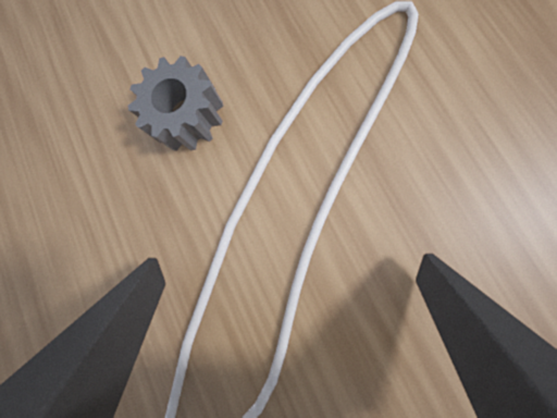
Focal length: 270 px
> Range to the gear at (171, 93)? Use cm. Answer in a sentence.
The z-distance from the camera to the gear at (171, 93) is 13.1 cm.
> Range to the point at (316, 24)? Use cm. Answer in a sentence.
The z-distance from the camera to the point at (316, 24) is 13.7 cm.
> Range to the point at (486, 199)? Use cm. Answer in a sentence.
The z-distance from the camera to the point at (486, 199) is 11.5 cm.
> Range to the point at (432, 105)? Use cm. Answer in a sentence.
The z-distance from the camera to the point at (432, 105) is 12.4 cm.
